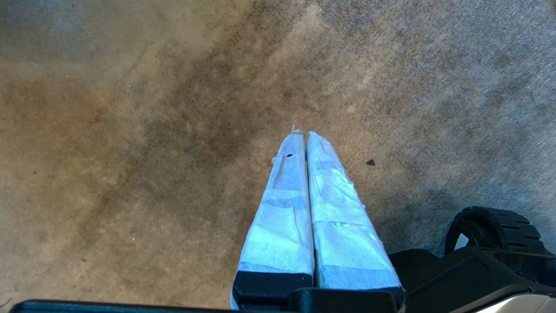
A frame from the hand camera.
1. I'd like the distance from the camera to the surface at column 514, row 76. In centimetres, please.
Depth: 46.6 centimetres.
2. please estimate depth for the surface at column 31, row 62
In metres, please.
It's about 0.467 metres away.
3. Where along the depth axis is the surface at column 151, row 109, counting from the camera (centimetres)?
The depth is 48.3 centimetres.
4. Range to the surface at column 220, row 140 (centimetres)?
About 49.5 centimetres.
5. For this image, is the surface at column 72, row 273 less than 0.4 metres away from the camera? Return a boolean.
False
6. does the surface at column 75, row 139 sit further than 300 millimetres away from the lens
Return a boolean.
True
